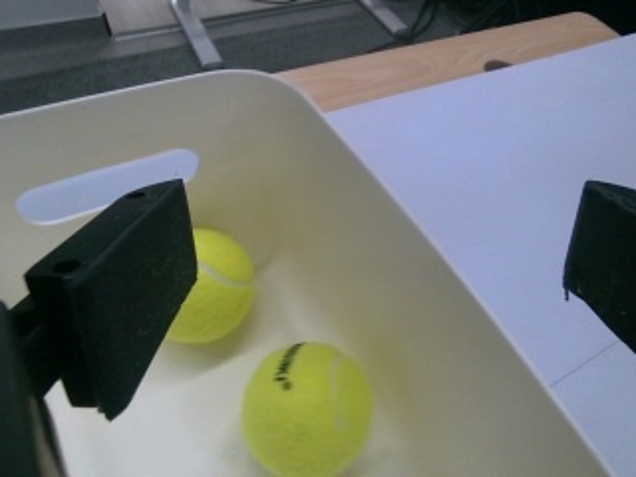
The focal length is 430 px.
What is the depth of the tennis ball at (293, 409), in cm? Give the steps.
Real size ~ 6.1 cm
Edge pixels: (243, 409), (370, 409)
Size in pixels = 370 - 243 = 127 px
Distance from the camera = focal length * real size / size in pixels = 430 * 6.1 / 127 = 20.7 cm
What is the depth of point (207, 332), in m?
0.241
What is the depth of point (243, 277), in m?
0.250
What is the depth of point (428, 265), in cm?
16.2
